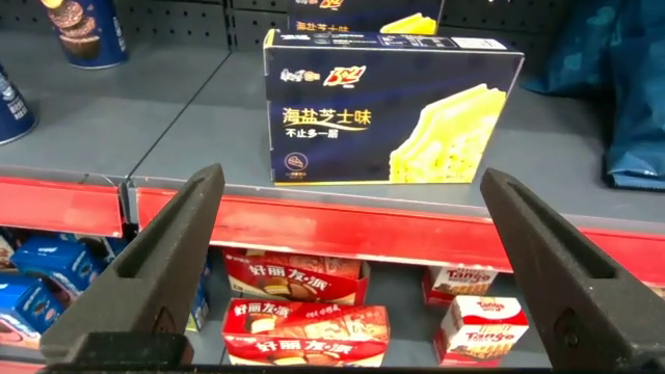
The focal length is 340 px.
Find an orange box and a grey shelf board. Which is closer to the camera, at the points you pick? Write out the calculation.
Orange box: pixel (277, 275), depth ≈ 52.1 cm
Grey shelf board: pixel (546, 147), depth ≈ 29.6 cm
Comparison: 29.6 < 52.1
Closer to the camera: grey shelf board
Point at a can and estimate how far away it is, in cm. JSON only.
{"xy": [84, 19], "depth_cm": 37.8}
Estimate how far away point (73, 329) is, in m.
0.062
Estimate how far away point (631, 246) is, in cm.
23.4
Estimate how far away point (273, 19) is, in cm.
43.9
